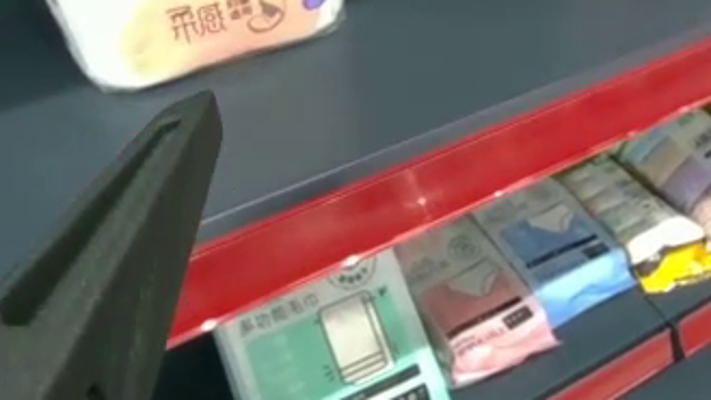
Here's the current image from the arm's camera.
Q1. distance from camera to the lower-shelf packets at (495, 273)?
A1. 0.763 metres

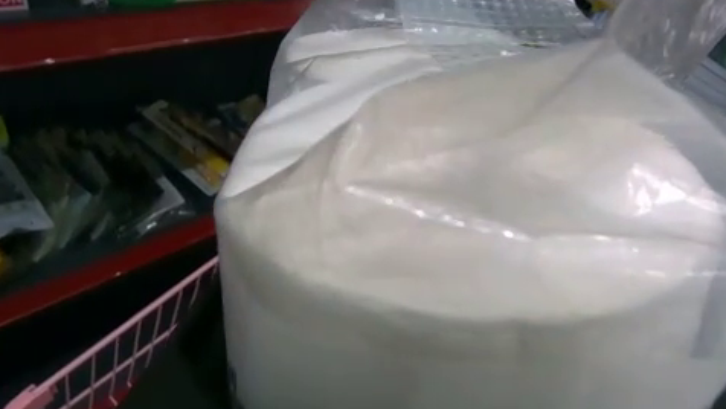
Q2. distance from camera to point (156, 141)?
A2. 0.984 metres

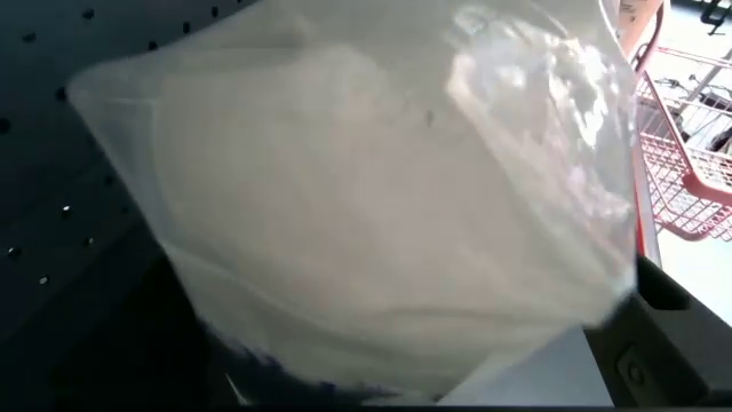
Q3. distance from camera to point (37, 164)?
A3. 0.154 metres

